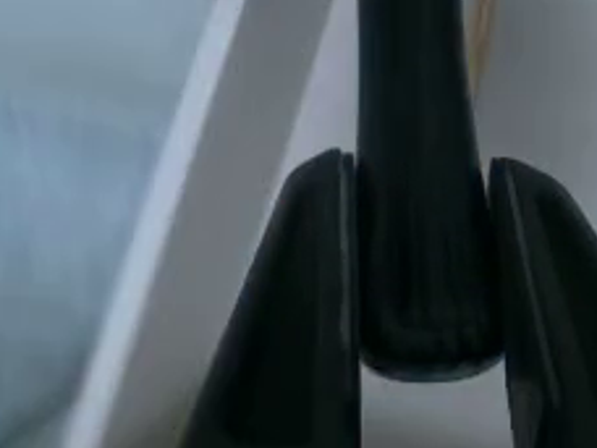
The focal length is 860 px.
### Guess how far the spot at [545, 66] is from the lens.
21.3 inches

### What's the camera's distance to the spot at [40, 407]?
40.5 inches

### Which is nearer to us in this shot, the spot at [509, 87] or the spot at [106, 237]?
The spot at [509, 87]

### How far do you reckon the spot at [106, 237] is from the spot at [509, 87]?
24.7 inches

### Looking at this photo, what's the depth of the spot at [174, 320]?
19.4 inches

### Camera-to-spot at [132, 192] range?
41.3 inches

